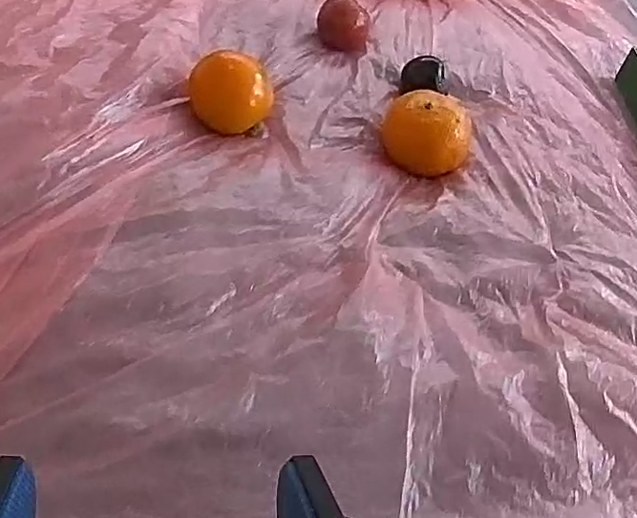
Operator: How far back from the lens is the spot at 220,506?
Robot: 16.5 centimeters
Operator: What depth would a depth sensor at the camera report for the spot at 211,160?
Robot: 25.2 centimeters
Operator: Tell me the distance between the spot at 100,299 and the spot at 211,160.
Robot: 8.6 centimeters
Operator: Say the depth of the spot at 78,22.
Robot: 28.7 centimeters
Operator: How far away from the viewer does the spot at 85,282 sit?
Robot: 19.8 centimeters
Operator: What distance is the spot at 151,174 from the camera at?
Robot: 23.6 centimeters
Operator: Estimate the distance that separates the spot at 220,506 and the spot at 78,22.
Robot: 26.1 centimeters
